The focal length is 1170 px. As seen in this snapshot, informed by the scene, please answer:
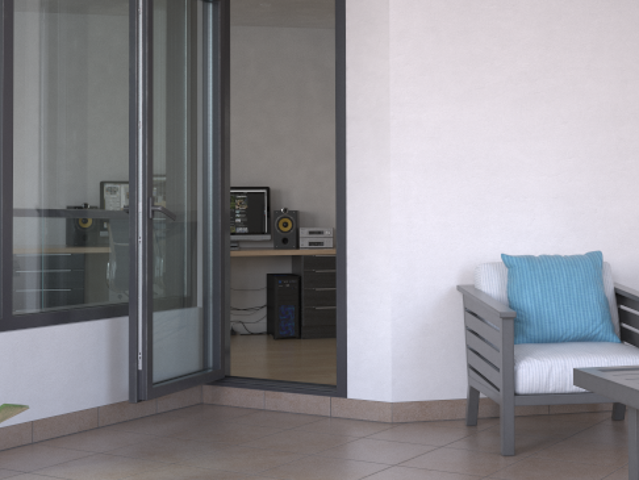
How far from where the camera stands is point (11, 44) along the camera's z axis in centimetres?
515

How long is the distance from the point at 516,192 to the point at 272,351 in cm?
381

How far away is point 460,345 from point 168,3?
2175mm

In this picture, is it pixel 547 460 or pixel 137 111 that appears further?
pixel 137 111

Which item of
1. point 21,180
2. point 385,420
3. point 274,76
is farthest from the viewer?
point 274,76

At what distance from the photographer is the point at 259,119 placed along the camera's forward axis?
10283 millimetres

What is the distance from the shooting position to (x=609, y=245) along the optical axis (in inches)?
227

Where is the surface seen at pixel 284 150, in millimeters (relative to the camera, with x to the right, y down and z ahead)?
(-306, -793, 10332)

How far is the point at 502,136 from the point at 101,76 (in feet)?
6.43

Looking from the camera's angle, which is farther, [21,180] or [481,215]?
[481,215]

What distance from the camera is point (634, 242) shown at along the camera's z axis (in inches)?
228

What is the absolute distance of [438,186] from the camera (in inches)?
220

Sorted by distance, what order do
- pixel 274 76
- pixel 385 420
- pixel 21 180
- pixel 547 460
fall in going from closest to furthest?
pixel 547 460 < pixel 21 180 < pixel 385 420 < pixel 274 76

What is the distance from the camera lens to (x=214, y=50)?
604cm

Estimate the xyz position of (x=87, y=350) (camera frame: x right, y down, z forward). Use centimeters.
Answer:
(-107, 51, 552)

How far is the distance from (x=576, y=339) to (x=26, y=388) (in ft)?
7.97

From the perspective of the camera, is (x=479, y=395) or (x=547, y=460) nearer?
(x=547, y=460)

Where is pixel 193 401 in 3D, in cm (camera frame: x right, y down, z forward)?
(-65, 83, 616)

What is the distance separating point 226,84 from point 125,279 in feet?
3.93

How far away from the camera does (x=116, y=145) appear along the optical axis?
5737mm

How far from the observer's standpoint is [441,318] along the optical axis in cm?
561

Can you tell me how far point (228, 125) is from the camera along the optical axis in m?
6.26

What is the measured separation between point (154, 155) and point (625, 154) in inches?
91.5
